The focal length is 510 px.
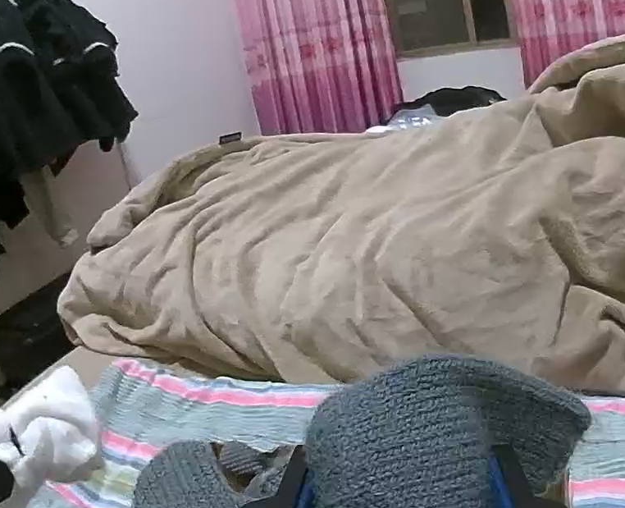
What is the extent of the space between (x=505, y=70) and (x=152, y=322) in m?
2.440

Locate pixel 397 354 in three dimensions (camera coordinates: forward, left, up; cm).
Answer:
(44.7, -7.6, -9.1)

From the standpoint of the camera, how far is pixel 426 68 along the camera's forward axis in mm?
2669

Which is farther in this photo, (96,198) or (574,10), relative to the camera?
(574,10)

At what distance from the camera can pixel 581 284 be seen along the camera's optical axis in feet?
1.207

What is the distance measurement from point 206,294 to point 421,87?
95.87 inches

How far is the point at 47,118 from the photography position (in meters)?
1.496

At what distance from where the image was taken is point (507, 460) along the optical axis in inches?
3.78

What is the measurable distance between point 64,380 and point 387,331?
1.017ft

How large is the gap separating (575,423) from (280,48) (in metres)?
3.041

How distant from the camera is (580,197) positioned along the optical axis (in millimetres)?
379

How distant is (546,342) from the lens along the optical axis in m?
0.360

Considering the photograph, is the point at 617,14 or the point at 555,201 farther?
the point at 617,14

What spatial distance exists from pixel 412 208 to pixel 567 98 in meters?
0.211

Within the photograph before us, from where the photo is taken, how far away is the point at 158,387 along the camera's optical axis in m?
0.514

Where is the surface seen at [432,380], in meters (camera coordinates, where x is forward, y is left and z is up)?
(0.106, -0.026, -0.027)

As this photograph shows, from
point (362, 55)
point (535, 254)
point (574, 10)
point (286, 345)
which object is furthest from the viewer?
point (362, 55)

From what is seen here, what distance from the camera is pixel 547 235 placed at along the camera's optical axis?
1.240ft

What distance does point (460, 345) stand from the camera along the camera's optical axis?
0.406 m

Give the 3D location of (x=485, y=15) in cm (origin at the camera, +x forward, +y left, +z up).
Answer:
(247.4, -89.0, 135.9)

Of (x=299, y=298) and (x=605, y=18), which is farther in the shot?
(x=605, y=18)

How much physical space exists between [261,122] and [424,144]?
8.533 ft

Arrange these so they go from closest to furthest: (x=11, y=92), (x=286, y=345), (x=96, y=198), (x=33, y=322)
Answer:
(x=286, y=345) → (x=11, y=92) → (x=33, y=322) → (x=96, y=198)
